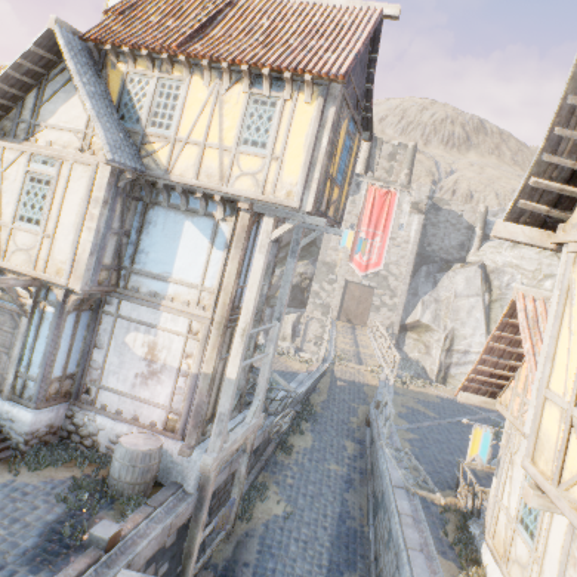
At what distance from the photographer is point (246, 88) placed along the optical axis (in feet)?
35.1

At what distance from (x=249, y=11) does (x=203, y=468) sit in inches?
454

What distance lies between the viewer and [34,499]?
10535mm

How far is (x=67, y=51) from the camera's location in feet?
35.7

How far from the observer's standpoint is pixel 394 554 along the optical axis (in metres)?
12.3

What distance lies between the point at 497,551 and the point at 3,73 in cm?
1593

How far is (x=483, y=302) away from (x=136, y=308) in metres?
37.7

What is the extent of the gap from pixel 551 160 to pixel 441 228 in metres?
43.6

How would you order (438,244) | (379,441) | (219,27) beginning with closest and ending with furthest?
(219,27)
(379,441)
(438,244)

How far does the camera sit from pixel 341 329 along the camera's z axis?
41037mm

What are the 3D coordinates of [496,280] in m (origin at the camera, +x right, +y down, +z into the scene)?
(20.05, -0.90, 44.11)

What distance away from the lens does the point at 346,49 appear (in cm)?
1061

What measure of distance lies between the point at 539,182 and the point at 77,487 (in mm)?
10751

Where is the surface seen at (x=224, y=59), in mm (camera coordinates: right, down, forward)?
(-1459, -5249, 10454)

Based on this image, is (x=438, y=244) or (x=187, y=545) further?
(x=438, y=244)

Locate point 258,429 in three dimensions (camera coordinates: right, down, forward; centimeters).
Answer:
(-90, 441, 1591)

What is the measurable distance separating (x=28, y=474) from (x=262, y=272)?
6.60 metres

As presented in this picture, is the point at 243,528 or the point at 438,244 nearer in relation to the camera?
the point at 243,528

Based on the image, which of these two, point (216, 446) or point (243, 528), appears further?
point (243, 528)

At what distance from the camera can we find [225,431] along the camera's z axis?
463 inches

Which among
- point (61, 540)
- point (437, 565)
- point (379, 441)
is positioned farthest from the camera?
point (379, 441)

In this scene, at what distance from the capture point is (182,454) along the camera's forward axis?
11596 millimetres

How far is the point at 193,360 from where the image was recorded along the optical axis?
1194 centimetres
